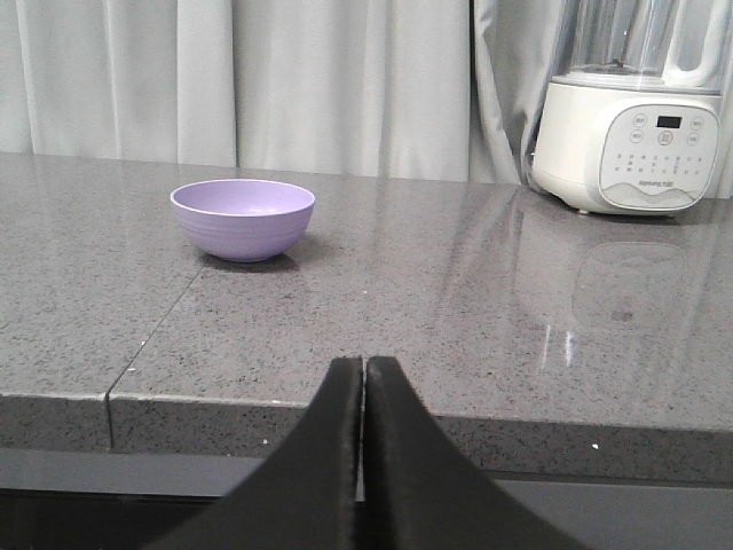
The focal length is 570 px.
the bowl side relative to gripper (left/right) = left
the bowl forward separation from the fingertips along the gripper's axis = 360 millimeters
